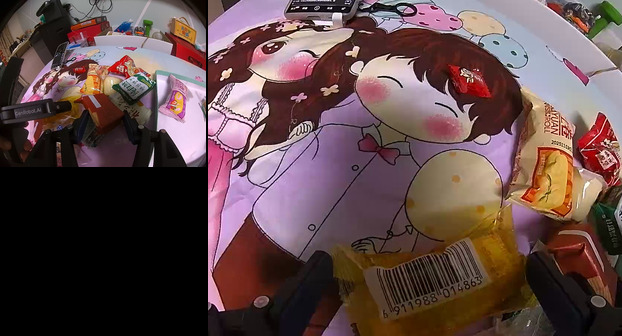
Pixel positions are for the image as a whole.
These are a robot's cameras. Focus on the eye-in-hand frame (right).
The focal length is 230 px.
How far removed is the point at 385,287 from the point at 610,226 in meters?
0.174

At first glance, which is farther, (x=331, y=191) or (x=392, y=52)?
(x=392, y=52)

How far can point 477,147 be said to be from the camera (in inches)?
6.15

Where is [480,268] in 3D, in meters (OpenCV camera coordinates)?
(0.028, 0.043, 0.090)

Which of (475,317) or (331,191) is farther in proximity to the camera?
(331,191)

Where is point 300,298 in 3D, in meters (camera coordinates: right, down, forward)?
(-0.045, 0.048, 0.069)

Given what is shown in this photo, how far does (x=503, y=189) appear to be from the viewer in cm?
14.9

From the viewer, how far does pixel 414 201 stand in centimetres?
13.4

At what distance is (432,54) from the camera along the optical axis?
0.598 feet

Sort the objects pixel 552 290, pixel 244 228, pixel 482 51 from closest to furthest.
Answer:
pixel 552 290 < pixel 244 228 < pixel 482 51

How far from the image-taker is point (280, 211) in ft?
0.387

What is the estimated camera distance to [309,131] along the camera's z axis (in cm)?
13.7

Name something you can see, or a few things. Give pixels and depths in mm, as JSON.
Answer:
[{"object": "cartoon cloth", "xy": [280, 174], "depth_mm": 125}, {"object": "barcode", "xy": [429, 281], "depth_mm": 84}, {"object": "small red candy", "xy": [470, 81], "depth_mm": 160}]

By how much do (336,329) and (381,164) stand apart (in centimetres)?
10.3

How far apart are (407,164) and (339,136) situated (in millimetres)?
47

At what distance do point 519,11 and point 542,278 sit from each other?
367 millimetres

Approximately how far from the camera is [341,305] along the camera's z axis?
0.107m

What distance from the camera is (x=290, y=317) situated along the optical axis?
60 mm
